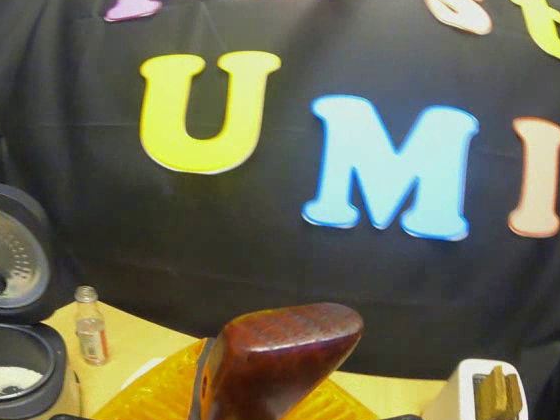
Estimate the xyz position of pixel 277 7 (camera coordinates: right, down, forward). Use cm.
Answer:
(1.4, -53.3, 60.4)

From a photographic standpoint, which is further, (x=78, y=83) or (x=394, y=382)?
(x=78, y=83)

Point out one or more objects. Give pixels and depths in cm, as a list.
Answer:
- small bottle [89,325]: 45.7 cm

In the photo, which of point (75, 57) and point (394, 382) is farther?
point (75, 57)

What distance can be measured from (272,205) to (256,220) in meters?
0.049

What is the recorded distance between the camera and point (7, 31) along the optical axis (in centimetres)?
62.6

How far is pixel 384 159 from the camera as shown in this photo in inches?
24.33

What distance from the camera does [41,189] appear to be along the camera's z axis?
0.730 meters

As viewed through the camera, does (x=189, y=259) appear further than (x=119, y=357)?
Yes

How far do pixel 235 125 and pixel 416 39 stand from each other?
480mm

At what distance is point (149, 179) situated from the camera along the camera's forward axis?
2.227 feet

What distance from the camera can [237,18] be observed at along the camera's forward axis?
61.4 cm

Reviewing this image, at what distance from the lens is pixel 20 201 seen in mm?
305

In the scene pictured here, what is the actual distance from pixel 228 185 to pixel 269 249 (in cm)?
17.4

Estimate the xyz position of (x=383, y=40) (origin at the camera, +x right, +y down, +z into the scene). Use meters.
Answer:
(0.244, -0.421, 0.591)

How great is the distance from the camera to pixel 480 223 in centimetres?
60.2

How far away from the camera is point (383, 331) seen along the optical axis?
645 millimetres

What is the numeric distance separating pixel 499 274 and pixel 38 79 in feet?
4.598
